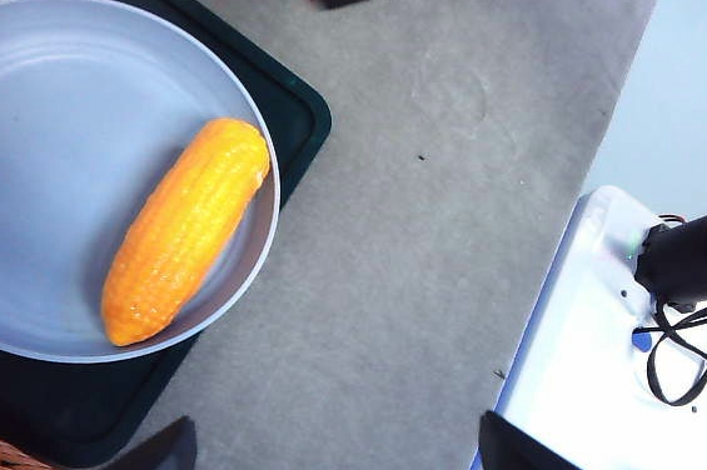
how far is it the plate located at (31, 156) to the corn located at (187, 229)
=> Just about 102 mm.
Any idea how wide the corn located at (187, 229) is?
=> It measures about 46 mm.
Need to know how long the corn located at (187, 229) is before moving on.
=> 138 mm end to end.
